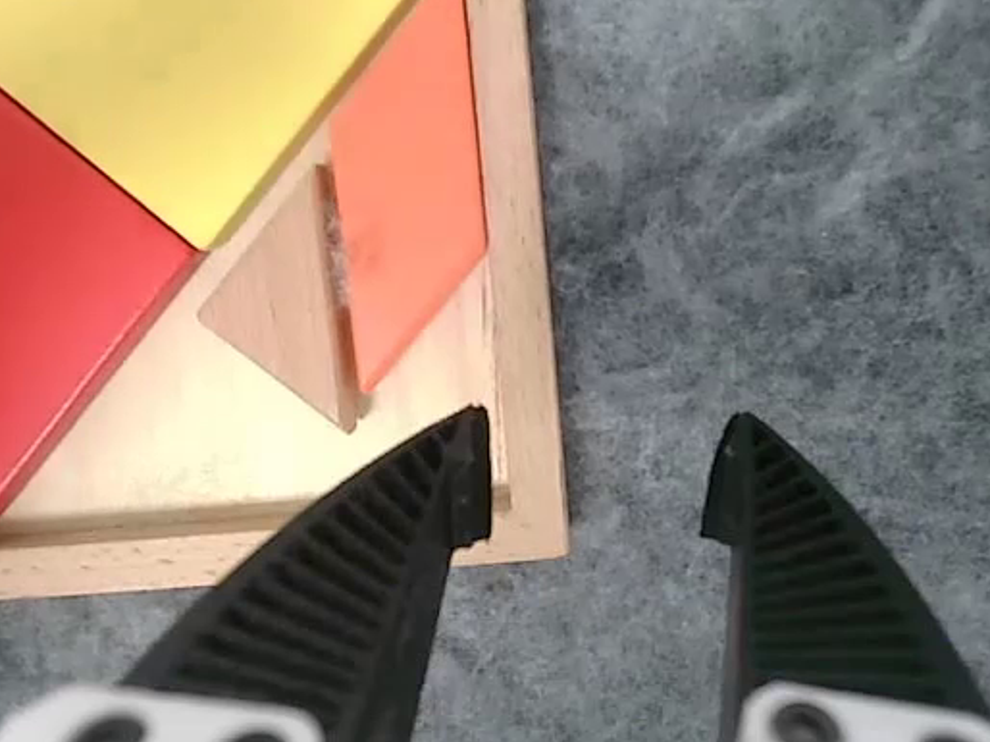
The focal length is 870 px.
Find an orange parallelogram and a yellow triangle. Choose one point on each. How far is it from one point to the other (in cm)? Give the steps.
Orange parallelogram: pixel (415, 191), depth ≈ 16.0 cm
Yellow triangle: pixel (183, 51), depth ≈ 15.7 cm
Difference in the image plane ≈ 4.8 cm
Depth difference = 16.0 - 15.7 = 0.3 cm
Straight-line distance = √(difference in the image plane² + depth difference²) = √(4.8² + 0.3²) = 4.8 cm
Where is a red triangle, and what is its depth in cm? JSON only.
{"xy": [29, 270], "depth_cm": 16.4}
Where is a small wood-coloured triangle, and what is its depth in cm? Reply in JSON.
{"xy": [291, 309], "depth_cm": 16.4}
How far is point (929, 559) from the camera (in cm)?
17.2
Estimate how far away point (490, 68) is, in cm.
15.6
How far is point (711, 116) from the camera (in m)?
0.163
